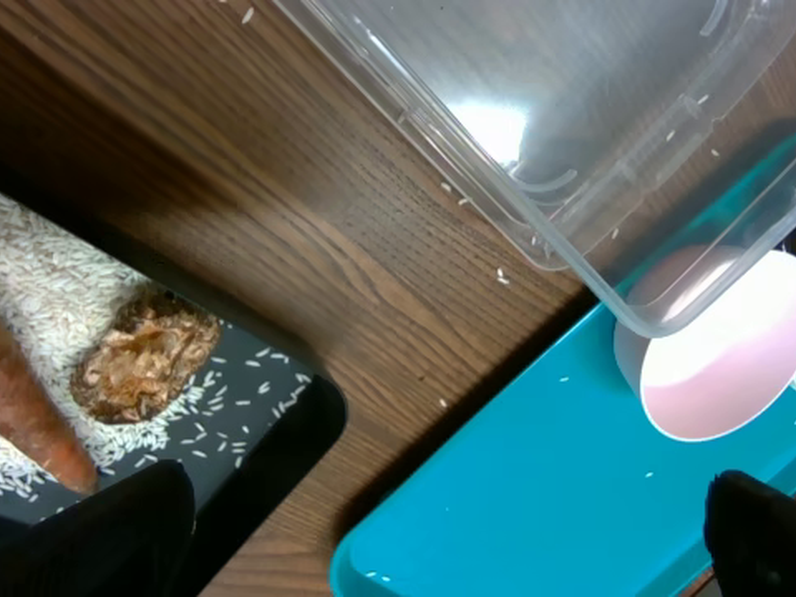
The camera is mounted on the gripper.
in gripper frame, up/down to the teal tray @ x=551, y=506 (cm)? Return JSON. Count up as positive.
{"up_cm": -22.3}
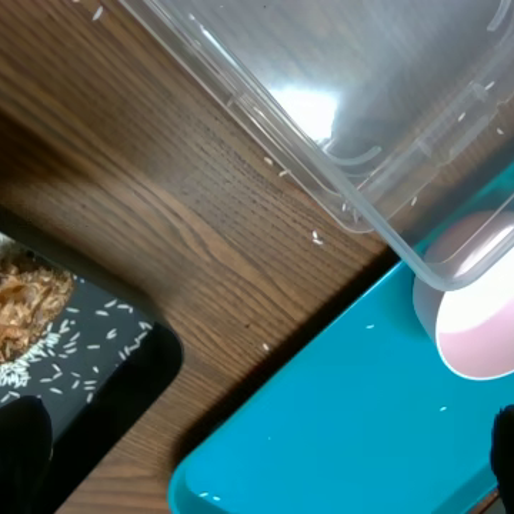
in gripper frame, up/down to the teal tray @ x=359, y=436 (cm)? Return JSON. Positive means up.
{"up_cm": -22.3}
